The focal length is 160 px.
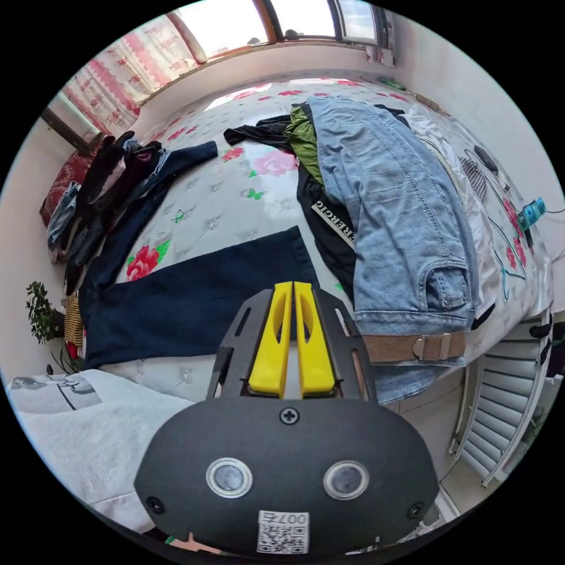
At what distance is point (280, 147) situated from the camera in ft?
1.22

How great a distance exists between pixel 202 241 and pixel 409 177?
1.402 ft

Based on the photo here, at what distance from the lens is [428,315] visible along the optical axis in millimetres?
160

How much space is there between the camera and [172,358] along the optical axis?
288 mm

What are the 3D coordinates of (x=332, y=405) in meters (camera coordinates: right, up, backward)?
(0.016, -0.039, -0.046)

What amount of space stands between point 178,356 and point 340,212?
1.412 ft

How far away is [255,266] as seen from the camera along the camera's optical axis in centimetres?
30.3

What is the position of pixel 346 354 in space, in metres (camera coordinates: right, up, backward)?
(0.028, -0.030, -0.068)

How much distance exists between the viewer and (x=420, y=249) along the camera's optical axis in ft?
0.58

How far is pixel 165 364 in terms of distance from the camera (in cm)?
28.6

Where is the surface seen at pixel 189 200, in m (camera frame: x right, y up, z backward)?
(-0.264, 0.242, -0.379)

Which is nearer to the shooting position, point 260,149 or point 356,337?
point 356,337

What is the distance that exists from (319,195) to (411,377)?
34.7 cm

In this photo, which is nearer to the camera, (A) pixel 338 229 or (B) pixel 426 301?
(B) pixel 426 301

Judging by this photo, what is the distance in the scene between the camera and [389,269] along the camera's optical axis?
205mm

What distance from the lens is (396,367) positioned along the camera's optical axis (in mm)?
175

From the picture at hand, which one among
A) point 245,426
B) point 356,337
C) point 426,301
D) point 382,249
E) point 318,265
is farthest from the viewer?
point 318,265

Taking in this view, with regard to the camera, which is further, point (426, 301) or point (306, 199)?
point (306, 199)

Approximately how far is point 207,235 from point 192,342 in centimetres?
23.1

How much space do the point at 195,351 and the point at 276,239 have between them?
0.27 metres

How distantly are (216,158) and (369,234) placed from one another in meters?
0.52

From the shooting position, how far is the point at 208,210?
35.5 centimetres

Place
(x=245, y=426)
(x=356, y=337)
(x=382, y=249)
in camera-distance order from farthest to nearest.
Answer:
(x=382, y=249) > (x=356, y=337) > (x=245, y=426)
